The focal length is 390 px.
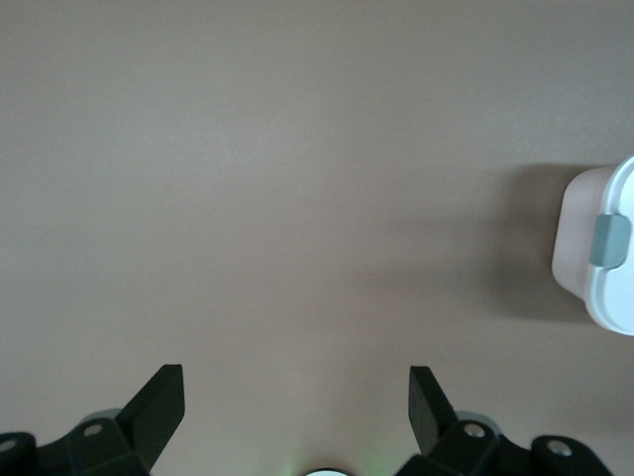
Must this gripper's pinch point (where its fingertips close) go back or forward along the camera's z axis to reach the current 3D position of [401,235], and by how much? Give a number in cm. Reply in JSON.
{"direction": "forward", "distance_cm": 47.3}

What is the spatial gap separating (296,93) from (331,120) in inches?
2.69

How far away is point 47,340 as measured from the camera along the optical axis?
0.695 meters

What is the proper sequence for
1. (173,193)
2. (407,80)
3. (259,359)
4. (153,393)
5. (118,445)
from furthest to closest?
(259,359)
(173,193)
(407,80)
(153,393)
(118,445)

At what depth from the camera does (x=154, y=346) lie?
0.689 metres

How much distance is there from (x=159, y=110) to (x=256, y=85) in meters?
0.161

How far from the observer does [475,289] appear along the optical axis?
0.649 metres

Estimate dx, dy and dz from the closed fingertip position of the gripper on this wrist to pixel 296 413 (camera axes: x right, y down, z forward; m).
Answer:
(-0.033, 0.251, 0.539)

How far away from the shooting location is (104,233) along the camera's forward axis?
0.655 m

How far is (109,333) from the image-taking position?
0.688 meters

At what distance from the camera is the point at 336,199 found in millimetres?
631

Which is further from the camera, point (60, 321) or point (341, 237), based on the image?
point (60, 321)

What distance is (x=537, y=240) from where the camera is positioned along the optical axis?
24.81 inches

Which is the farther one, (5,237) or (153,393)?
(5,237)

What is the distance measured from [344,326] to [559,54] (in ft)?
1.794

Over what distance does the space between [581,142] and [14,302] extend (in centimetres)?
100.0

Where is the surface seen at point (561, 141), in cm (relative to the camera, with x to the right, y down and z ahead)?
(38.0, -15.9, 60.1)

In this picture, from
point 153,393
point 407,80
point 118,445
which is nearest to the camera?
point 118,445

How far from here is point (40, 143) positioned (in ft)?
2.069

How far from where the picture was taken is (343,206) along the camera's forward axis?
63.3 centimetres

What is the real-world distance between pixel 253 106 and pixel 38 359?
23.83 inches

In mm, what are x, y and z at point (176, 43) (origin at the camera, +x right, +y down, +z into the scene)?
(-224, -311, 596)

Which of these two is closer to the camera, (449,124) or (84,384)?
(449,124)

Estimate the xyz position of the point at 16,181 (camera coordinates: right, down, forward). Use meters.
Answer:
(-0.514, -0.102, 0.644)

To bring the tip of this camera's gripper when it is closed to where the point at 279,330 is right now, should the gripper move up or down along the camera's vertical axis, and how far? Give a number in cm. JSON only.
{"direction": "down", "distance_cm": 9.3}

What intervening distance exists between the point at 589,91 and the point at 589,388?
1.646ft

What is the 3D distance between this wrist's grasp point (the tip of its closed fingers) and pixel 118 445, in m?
0.078
